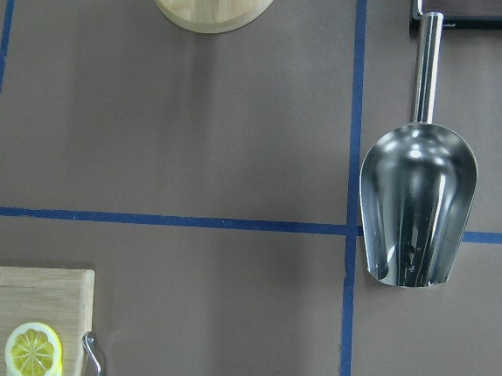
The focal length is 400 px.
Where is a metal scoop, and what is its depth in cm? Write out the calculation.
Position in the image: (419, 170)
Edge pixels: (377, 141), (475, 160)
Apparent span = sqrt((475 - 377)^2 + (160 - 141)^2) = 100 px
Physical span ≈ 8.1 cm
Distance from the camera = focal length * physical span / apparent span = 400 * 8.1 / 100 = 32.4 cm
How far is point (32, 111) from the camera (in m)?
0.450
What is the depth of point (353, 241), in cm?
39.0
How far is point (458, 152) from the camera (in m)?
0.340
